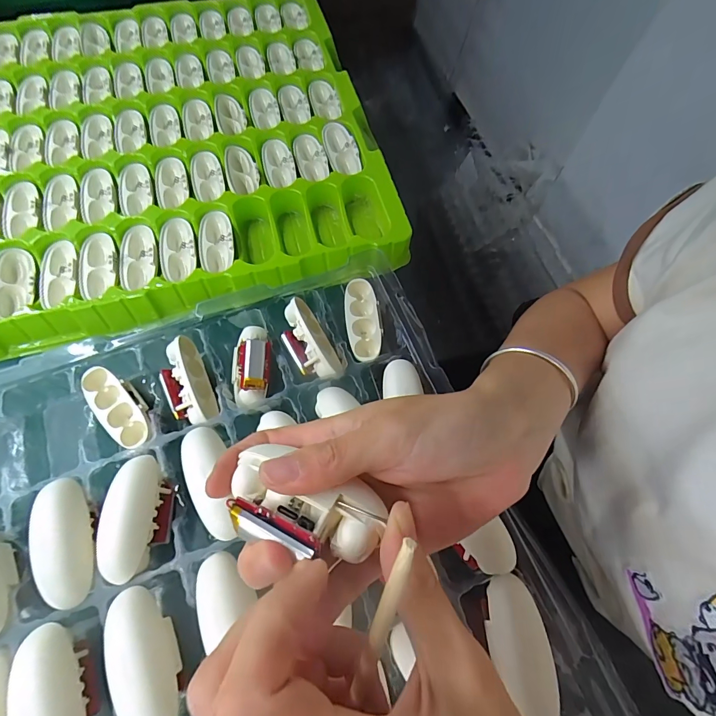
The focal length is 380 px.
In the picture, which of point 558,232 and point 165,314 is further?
point 558,232

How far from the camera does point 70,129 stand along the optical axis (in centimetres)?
36.4

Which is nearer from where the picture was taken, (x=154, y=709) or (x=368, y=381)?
(x=154, y=709)

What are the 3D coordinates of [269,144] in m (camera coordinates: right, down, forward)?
(-0.084, -0.202, 0.359)

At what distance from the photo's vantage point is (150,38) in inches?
16.48

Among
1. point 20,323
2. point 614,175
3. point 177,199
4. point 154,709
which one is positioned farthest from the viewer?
point 614,175

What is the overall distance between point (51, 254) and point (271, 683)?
13.95 inches

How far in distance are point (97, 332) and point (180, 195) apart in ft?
0.456

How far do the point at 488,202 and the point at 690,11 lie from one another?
1.616 feet

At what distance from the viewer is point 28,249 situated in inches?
11.93

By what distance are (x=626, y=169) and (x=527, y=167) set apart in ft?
1.550

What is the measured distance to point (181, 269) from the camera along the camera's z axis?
31.0cm

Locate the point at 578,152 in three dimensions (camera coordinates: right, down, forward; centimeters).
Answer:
(36.8, -34.3, 63.3)

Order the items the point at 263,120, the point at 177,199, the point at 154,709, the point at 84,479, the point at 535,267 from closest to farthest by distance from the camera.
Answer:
1. the point at 154,709
2. the point at 84,479
3. the point at 177,199
4. the point at 263,120
5. the point at 535,267

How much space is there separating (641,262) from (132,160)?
41.2 centimetres

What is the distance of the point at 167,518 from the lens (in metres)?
0.230

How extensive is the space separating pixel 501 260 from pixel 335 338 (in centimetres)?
74.0

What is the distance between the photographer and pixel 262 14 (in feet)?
1.464

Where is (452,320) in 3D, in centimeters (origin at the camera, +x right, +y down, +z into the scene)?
(27.1, -10.8, 108.7)

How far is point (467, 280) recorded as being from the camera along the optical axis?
105.1 centimetres

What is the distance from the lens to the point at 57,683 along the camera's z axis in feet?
0.612

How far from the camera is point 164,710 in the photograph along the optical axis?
180 mm

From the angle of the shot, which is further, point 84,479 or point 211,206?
point 211,206
